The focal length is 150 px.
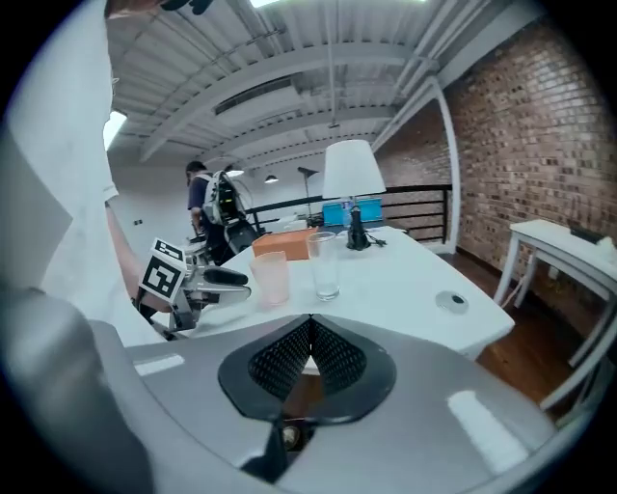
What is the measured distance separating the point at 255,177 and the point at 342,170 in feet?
18.560

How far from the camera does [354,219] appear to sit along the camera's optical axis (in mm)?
522

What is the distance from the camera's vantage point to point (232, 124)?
205.7cm

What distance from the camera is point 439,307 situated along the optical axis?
0.660ft

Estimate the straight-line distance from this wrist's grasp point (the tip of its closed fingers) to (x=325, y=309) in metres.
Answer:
0.183

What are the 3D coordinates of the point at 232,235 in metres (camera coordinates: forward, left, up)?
(1.104, 0.632, 0.071)

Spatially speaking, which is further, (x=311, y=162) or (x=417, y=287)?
(x=311, y=162)

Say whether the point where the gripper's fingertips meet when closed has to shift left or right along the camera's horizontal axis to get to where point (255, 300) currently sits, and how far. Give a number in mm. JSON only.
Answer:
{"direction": "left", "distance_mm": 125}

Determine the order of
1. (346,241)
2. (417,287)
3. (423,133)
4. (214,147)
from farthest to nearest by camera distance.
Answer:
(214,147)
(423,133)
(346,241)
(417,287)

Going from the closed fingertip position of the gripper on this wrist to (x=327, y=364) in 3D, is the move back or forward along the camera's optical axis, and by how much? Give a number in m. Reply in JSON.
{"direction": "back", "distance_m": 0.025}

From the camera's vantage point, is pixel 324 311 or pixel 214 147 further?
pixel 214 147

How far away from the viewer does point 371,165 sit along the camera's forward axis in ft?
1.289

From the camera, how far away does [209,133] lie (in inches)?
96.69

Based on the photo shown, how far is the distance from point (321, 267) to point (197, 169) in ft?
4.511

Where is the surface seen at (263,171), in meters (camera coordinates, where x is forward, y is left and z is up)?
(5.010, 1.760, 2.760)

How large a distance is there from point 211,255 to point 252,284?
995 mm

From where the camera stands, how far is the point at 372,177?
1.287ft

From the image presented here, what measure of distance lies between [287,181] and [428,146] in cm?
436.8

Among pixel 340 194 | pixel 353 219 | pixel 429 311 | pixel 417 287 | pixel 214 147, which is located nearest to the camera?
pixel 429 311

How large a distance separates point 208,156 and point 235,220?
12.409ft

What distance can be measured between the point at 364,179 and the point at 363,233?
0.683ft

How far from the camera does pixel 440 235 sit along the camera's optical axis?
1862mm

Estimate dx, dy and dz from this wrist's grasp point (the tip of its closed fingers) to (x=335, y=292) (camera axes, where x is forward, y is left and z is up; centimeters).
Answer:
(19.0, -5.9, -4.9)

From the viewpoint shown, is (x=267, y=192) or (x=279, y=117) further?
(x=267, y=192)

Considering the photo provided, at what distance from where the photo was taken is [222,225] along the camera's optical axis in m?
1.024

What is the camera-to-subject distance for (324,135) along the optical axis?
4001 mm

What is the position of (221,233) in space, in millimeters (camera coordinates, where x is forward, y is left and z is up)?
(1094, 738, 88)
